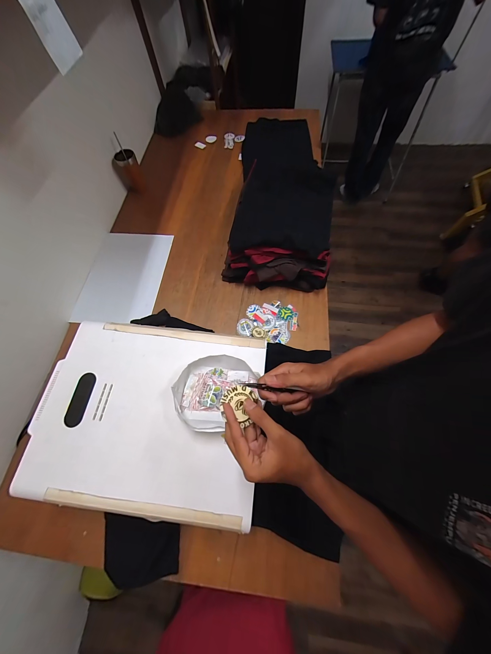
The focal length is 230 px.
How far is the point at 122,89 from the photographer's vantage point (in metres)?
1.02

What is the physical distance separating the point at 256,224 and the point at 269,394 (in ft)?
2.87

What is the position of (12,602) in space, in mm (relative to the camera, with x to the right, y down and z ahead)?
(-1057, 1250, 1063)

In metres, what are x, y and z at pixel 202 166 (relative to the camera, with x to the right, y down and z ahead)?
(-0.205, -0.767, 1.121)

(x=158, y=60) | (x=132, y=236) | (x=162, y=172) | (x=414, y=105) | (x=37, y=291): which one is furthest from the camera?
(x=414, y=105)

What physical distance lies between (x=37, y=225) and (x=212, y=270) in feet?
1.95

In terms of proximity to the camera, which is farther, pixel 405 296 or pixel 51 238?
pixel 405 296

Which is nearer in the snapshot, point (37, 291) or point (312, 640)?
point (37, 291)

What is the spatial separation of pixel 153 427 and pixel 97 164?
1.03 meters

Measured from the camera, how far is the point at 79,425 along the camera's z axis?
0.53 metres

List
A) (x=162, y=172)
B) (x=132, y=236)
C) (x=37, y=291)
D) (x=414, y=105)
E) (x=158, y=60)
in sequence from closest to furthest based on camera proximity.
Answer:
(x=37, y=291) < (x=132, y=236) < (x=162, y=172) < (x=158, y=60) < (x=414, y=105)

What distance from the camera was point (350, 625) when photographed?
3.544 ft

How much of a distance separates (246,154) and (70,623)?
237.0 centimetres

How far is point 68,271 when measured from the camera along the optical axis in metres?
0.85

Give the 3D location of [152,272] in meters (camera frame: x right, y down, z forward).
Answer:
(-0.384, -0.226, 0.964)

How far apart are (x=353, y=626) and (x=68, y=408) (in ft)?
5.21

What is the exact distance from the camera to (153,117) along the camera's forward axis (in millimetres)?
1167

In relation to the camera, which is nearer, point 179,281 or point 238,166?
point 179,281

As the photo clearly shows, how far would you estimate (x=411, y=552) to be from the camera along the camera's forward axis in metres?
0.28

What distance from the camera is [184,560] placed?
54.9 centimetres

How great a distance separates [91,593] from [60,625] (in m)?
0.33

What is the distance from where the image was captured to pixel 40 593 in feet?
3.62

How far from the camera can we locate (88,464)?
49.6 centimetres
